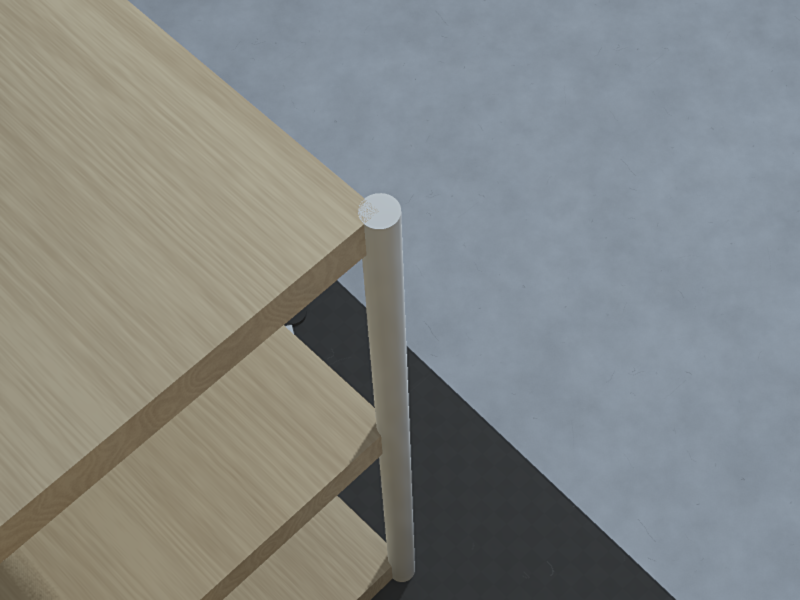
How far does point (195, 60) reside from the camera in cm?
45.2

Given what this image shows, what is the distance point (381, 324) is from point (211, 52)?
4.302 feet

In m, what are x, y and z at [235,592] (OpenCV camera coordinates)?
(-0.078, 0.139, 0.673)

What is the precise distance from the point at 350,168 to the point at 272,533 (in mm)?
1127

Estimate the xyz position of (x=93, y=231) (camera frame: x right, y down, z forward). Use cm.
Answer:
(-9.1, -2.0, 42.0)

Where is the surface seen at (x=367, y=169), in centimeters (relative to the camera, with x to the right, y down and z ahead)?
(-3.8, -15.1, 163.0)

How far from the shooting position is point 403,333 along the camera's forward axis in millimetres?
480

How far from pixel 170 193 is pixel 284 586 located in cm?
30.1

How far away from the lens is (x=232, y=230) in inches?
16.49

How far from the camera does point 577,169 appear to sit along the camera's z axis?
162.3cm

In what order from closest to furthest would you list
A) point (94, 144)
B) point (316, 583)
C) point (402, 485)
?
point (94, 144)
point (402, 485)
point (316, 583)

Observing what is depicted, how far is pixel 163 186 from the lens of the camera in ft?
1.402

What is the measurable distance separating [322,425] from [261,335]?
0.463 feet

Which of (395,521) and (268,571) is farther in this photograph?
(268,571)

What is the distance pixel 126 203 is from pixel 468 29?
1.352m

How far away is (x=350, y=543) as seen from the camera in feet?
2.245

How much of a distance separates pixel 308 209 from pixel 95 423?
3.53 inches

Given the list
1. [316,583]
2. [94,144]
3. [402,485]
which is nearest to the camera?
[94,144]

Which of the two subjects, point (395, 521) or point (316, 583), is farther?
point (316, 583)

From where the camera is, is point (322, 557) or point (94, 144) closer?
point (94, 144)

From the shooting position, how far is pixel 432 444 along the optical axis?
0.729 metres

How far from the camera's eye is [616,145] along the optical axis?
1639mm

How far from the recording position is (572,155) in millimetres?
1633
